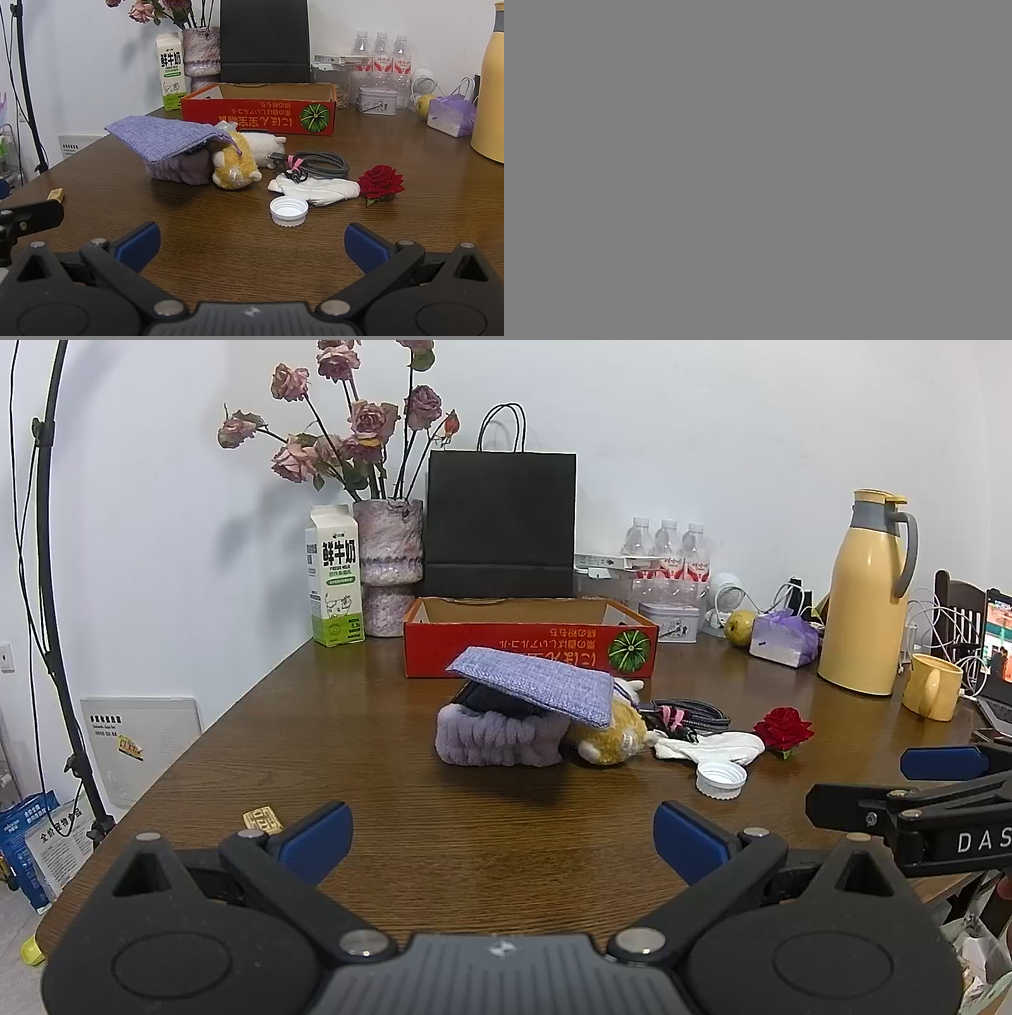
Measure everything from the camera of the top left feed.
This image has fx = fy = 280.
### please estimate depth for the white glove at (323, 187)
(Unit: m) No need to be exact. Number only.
0.34

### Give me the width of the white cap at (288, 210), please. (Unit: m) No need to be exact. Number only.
0.04

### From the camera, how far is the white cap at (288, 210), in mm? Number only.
295

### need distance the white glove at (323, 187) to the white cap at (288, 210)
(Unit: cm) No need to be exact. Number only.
7

